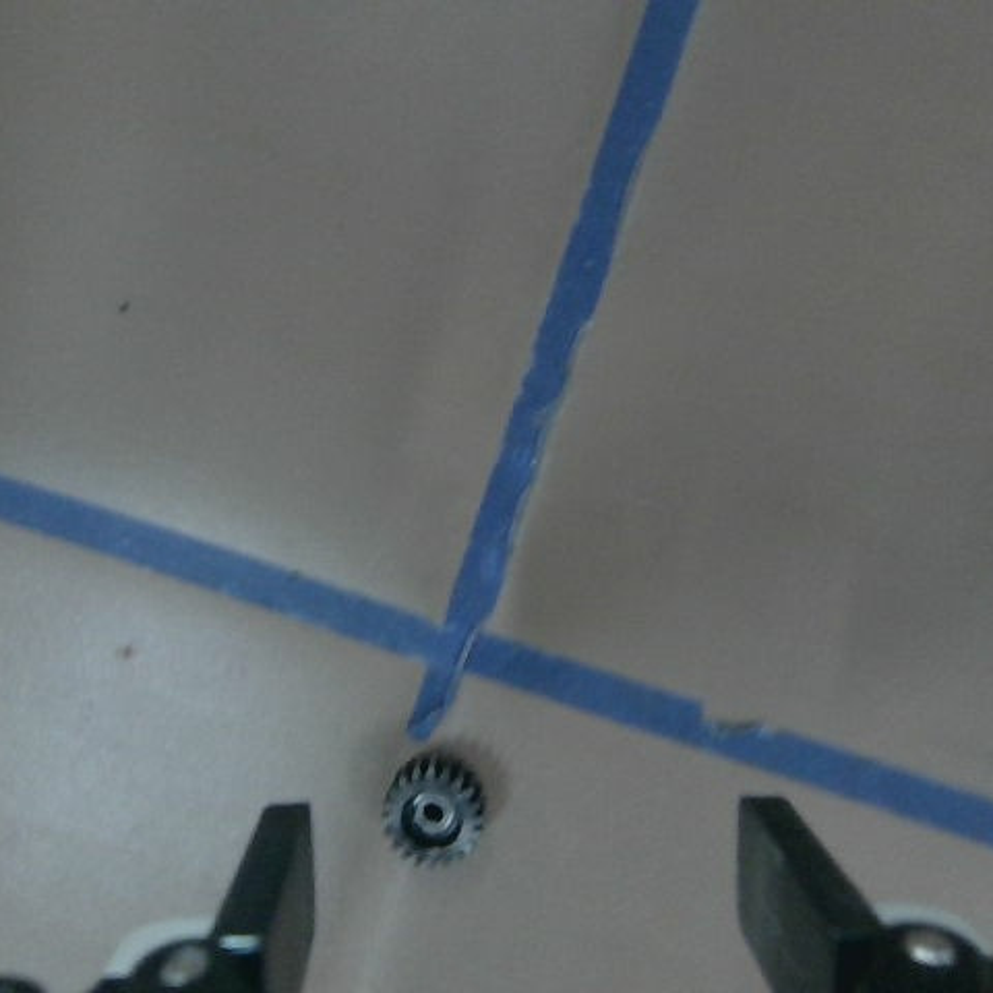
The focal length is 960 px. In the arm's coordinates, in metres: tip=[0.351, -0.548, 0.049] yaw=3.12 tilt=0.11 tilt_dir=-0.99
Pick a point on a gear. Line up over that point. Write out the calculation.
Gear: at (435, 795)
Going straight down, the gripper lands at: (520, 749)
Offset right in the image ≈ -0.020 m
Offset up in the image ≈ -0.009 m
Image right, in the arm's axes = (cos(yaw), sin(yaw)) = (cos(3.12), sin(3.12)) = (-1.000, 0.022)
Image up, in the arm's axes = (-sin(yaw), cos(yaw)) = (-0.022, -1.000)
Move = offset right * image right + offset up * image up = -0.020 * (-1.000, 0.022) + (-0.009) * (-0.022, -1.000) = (0.020, 0.009) m
Goal = tip + move = (0.351, -0.548) + (0.020, 0.009) = (0.371, -0.539) m
Length of the move = sqrt(0.020^2 + 0.009^2) = 0.022 m
Lined up already (within 0.02 m)? 0.022 >= 0.02, so no
